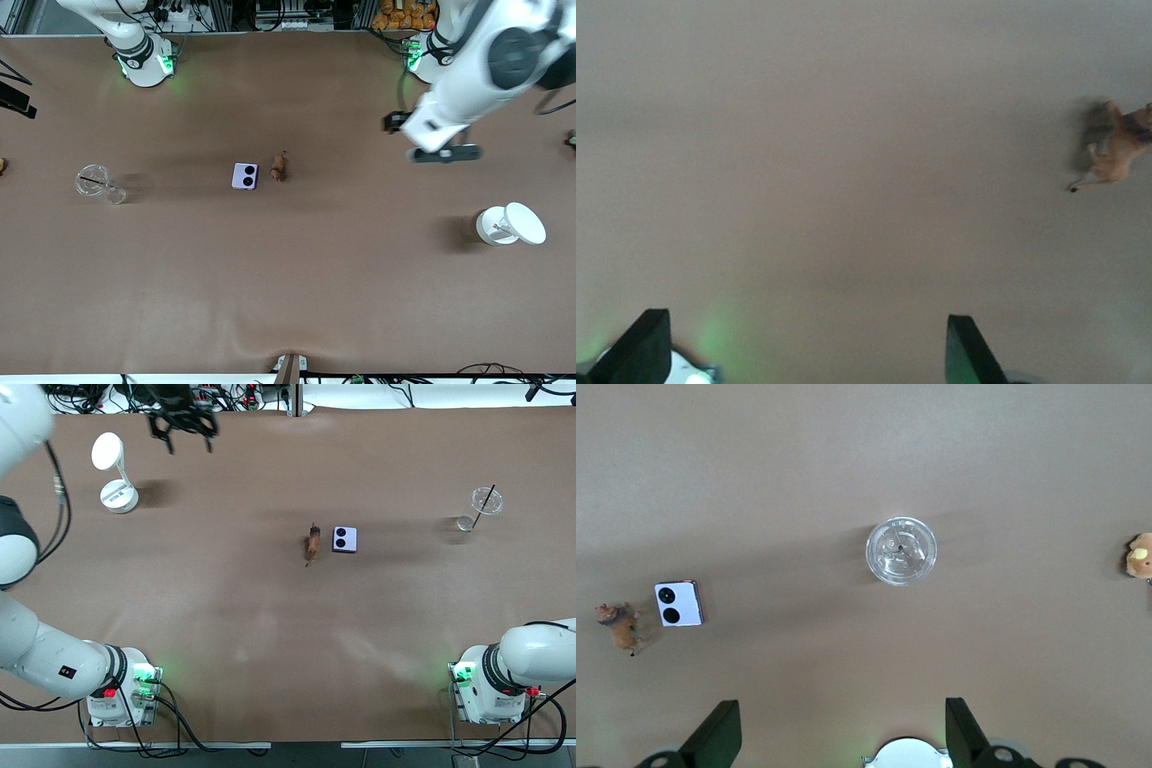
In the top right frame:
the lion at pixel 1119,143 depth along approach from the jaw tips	309 millimetres
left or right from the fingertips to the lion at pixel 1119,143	right
